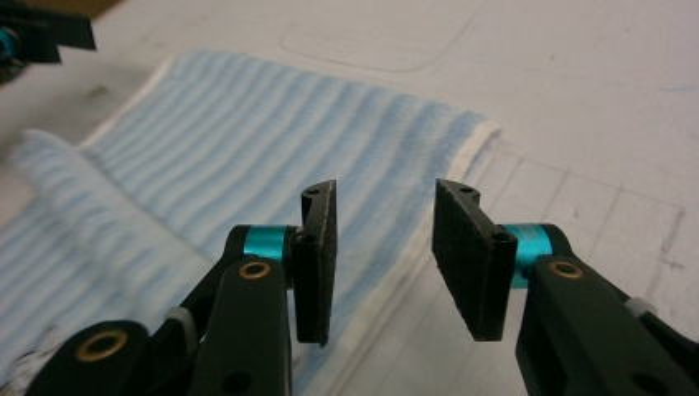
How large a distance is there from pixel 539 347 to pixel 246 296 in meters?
0.056

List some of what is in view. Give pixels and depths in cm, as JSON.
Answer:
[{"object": "towel", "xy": [248, 131], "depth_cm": 23.1}]

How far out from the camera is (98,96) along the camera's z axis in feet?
1.077

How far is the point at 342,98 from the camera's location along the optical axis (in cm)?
22.4

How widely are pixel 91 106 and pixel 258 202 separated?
238 millimetres

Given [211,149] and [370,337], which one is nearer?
[370,337]

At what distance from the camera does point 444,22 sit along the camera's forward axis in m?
0.240

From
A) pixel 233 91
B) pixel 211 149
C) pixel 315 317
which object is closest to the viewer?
pixel 315 317

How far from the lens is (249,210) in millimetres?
191

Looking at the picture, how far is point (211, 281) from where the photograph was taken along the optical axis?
0.073m

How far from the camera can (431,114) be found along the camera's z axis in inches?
7.64

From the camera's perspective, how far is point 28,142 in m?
0.293

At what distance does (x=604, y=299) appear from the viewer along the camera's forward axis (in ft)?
0.198

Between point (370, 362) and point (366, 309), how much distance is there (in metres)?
0.019

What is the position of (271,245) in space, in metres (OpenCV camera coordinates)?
(-0.017, 0.011, 0.080)

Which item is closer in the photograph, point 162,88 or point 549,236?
point 549,236

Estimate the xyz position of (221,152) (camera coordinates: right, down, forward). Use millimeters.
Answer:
(-80, -28, 226)

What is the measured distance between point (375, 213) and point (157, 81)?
0.251m
